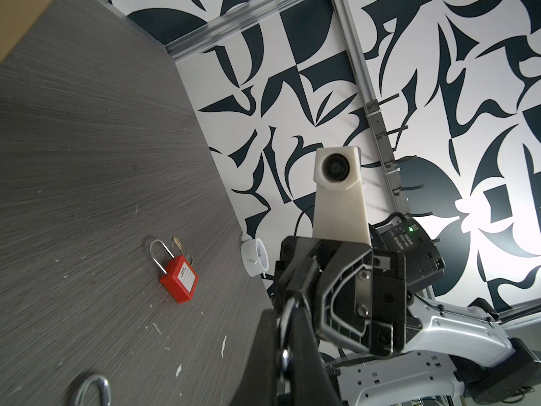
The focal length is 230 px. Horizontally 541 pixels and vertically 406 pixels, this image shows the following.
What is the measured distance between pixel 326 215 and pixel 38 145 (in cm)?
26.8

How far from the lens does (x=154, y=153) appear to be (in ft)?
1.234

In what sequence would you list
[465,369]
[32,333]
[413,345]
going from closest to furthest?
[32,333], [413,345], [465,369]

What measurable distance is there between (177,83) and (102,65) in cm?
24.1

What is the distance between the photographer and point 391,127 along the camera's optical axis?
23.79 inches

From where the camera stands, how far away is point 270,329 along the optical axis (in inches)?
3.28

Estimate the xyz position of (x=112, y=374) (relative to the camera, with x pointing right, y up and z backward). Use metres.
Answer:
(-0.140, -0.143, -0.216)

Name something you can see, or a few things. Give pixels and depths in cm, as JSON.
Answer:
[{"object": "loose key", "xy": [179, 242], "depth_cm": 36.4}]

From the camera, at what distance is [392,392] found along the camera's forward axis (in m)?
0.372

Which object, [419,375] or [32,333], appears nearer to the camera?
[32,333]

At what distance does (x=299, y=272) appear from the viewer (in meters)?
0.116

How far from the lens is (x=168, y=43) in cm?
59.1

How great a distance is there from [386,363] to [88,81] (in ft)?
1.996

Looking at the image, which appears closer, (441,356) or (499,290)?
(441,356)

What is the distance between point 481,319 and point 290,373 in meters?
0.420

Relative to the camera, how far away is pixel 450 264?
2.165 feet

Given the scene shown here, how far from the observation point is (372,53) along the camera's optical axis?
0.573 metres

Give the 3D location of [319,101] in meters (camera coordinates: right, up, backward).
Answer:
(0.139, 0.263, -0.615)
